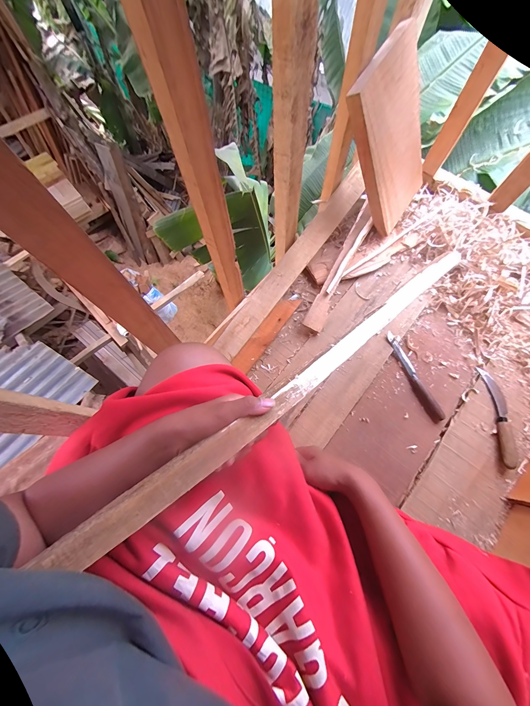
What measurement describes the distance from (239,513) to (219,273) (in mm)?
424

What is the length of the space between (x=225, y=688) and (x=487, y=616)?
328 mm

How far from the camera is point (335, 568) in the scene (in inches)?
14.13

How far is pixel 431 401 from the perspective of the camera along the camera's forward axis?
0.578 metres

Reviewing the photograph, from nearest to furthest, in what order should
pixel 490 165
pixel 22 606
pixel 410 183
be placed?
pixel 22 606 < pixel 410 183 < pixel 490 165

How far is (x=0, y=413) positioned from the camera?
328 mm

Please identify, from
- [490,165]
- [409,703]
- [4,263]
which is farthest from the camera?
[4,263]

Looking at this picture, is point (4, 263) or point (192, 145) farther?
point (4, 263)

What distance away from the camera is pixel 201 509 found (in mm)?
364

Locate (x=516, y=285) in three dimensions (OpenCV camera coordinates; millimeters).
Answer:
(595, -160, 623)

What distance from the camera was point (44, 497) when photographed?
338mm

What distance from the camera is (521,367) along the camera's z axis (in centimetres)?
59.2

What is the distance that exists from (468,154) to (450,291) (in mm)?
1037

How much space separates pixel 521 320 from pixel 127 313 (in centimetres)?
84.4

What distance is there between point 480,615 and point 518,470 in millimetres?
327

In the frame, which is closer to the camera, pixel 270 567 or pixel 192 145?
pixel 192 145

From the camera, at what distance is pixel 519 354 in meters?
0.601

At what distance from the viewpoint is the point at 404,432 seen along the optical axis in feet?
1.878

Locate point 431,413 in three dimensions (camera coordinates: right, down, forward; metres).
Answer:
(0.365, 0.133, 0.578)

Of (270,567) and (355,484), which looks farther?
(355,484)

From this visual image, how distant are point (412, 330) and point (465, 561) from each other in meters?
0.446

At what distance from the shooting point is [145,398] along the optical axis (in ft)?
1.212

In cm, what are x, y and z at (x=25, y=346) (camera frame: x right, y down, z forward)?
(-129.9, -3.6, 142.9)
